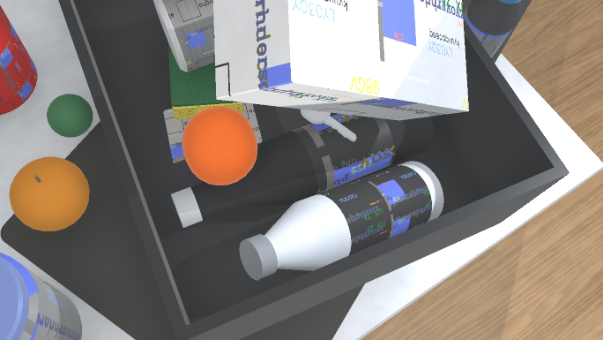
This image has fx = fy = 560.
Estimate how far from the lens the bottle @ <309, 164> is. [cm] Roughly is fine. 47 centimetres
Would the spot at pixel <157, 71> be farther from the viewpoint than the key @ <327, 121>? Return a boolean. True
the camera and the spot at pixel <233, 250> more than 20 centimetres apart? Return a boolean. True
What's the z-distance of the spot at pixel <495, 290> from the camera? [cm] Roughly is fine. 142 centimetres
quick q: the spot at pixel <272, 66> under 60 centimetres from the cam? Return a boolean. True
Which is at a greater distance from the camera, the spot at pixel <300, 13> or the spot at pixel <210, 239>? The spot at pixel <210, 239>
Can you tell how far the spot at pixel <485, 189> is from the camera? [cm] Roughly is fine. 52 centimetres
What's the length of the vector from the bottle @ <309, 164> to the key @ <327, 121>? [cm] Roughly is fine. 4 centimetres
